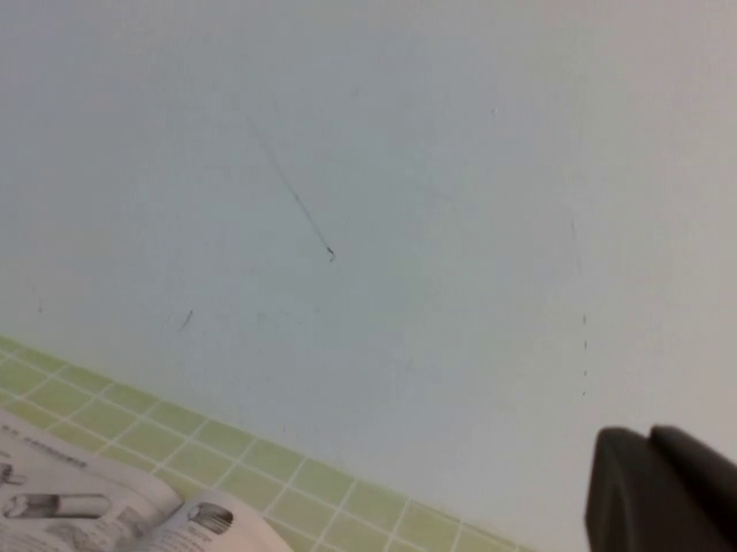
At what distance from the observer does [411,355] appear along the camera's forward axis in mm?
589

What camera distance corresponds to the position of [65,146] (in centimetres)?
59.0

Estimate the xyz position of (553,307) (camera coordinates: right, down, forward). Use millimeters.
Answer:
(144, 13, 540)

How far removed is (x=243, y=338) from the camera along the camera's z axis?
62.5 cm

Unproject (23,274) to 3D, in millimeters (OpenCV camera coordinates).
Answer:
(-319, -16, 656)

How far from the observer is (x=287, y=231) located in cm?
57.0

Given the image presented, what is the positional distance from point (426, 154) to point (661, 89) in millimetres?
161

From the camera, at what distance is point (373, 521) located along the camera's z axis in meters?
0.637

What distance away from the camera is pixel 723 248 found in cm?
49.1

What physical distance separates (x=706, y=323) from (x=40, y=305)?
22.68 inches

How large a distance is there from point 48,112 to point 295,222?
8.81 inches

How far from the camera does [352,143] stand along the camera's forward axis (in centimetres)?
52.5

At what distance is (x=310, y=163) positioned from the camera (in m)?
0.540

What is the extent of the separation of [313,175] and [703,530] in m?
0.483

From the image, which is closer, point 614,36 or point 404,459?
point 614,36

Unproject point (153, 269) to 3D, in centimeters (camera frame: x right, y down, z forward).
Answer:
(-18.8, -1.9, 61.8)

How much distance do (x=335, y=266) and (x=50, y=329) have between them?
30.1 cm

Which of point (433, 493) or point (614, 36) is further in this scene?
point (433, 493)

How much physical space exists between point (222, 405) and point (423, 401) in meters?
0.194

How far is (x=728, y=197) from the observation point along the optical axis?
47.7 cm

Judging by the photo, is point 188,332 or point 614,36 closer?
point 614,36
